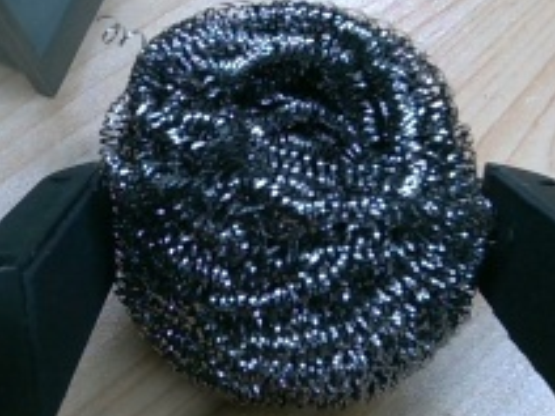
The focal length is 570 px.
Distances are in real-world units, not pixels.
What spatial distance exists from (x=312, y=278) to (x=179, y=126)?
2.7cm

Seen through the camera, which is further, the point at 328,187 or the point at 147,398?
the point at 147,398

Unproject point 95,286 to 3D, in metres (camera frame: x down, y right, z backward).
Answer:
(0.012, -0.027, -0.084)

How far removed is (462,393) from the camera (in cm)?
11.8

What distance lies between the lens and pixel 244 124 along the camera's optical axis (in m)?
0.08

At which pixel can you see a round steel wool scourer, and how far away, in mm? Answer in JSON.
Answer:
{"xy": [294, 197], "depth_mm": 74}

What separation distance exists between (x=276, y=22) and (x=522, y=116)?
0.08 meters

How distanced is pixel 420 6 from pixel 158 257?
4.02 inches

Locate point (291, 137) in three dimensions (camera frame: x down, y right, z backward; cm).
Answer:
(-1.0, 0.2, -7.9)

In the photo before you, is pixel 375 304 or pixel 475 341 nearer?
pixel 375 304

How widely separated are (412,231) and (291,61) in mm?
28

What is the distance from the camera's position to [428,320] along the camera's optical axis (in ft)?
0.26

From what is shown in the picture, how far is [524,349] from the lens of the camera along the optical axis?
0.283 feet

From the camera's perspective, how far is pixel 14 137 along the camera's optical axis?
122mm

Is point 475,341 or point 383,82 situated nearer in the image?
point 383,82

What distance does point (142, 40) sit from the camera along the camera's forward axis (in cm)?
13.2

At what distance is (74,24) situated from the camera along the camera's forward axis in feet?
0.40

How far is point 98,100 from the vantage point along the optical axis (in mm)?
127
